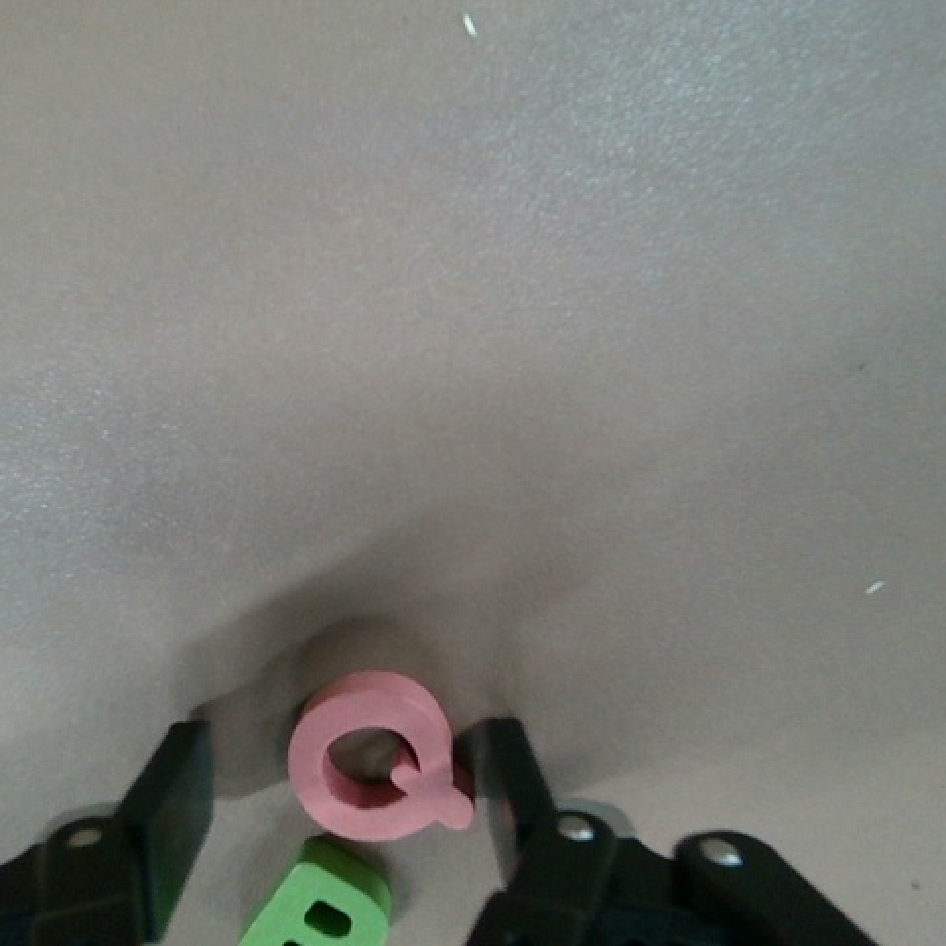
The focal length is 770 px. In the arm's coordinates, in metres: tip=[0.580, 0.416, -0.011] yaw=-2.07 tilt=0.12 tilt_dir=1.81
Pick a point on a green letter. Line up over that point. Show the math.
Green letter: at (316, 903)
Where the gripper would land: (344, 753)
Offset right in the image ≈ -0.006 m
Offset up in the image ≈ -0.029 m
Image right, in the arm's axes = (cos(yaw), sin(yaw)) = (cos(-2.07), sin(-2.07)) = (-0.479, -0.878)
Image up, in the arm's axes = (-sin(yaw), cos(yaw)) = (0.878, -0.479)
Move = offset right * image right + offset up * image up = -0.006 * (-0.479, -0.878) + (-0.029) * (0.878, -0.479) = (-0.023, 0.019) m
Goal = tip + move = (0.580, 0.416) + (-0.023, 0.019) = (0.557, 0.435) m
Distance to move = sqrt((-0.023)^2 + 0.019^2) = 0.030 m
Lined up to begin with (within 0.02 m)? 0.030 >= 0.02, so no
